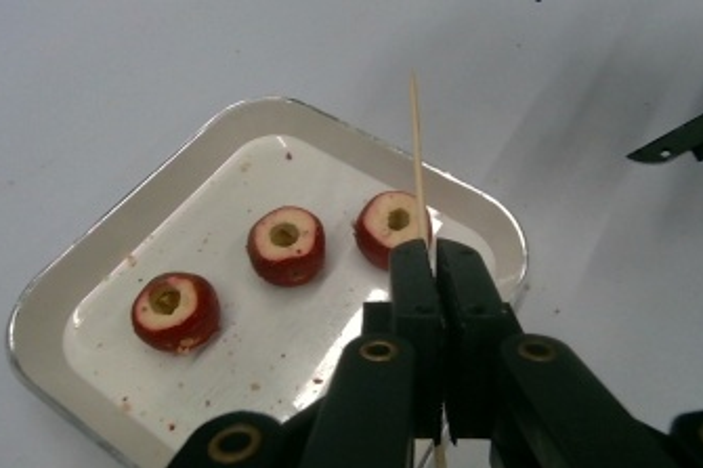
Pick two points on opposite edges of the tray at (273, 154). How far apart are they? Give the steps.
Real span ≈ 15.1 cm
Opposite edges: (78, 425), (387, 147)
Span in pixels = √((387 - 78)² + (425 - 147)²) = 416 px
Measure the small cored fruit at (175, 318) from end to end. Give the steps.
Real span ≈ 2.7 cm
Opposite edges: (175, 273), (175, 351)
Span in pixels = 351 - 273 = 78 px
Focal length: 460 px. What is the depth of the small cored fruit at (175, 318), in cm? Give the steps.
Distance = focal length · real span / span in pixels = 460 · 2.7 / 78 = 15.9 cm
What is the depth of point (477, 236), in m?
0.197
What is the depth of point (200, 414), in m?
0.158
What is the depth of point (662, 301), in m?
0.188
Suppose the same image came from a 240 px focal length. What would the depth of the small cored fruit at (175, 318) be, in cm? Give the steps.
Distance = focal length · real span / span in pixels = 240 · 2.7 / 78 = 8.3 cm
